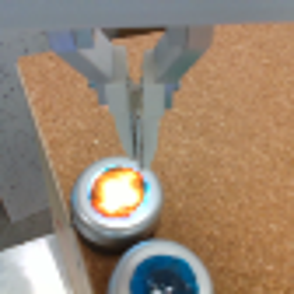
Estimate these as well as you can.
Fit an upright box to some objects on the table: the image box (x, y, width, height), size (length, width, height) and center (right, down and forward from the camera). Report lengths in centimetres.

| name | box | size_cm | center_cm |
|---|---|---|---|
| silver round tin | [70, 158, 91, 90] | [6.5, 6.3, 4.0] | [-2.3, 4.6, 28.3] |

